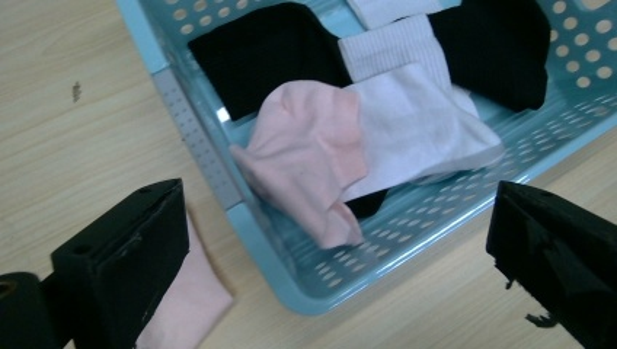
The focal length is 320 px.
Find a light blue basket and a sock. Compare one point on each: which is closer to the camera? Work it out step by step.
Light blue basket: at (316, 277), depth ≈ 19.0 cm
Sock: at (272, 47), depth ≈ 24.7 cm
Depths: 19.0 < 24.7
Closer to the camera: light blue basket
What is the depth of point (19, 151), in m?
0.228
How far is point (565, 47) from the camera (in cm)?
25.1
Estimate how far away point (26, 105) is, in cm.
23.3
